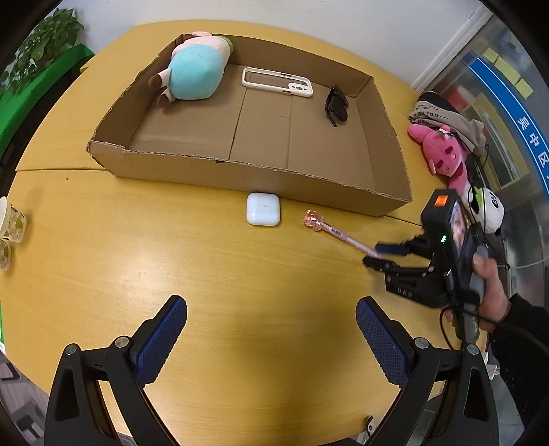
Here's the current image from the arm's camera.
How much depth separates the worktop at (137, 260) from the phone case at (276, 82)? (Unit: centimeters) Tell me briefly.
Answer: Estimated 14.2 centimeters.
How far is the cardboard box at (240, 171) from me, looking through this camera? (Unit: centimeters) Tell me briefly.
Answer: About 21.3 centimeters.
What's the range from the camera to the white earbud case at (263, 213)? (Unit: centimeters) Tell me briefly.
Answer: About 25.3 centimeters.
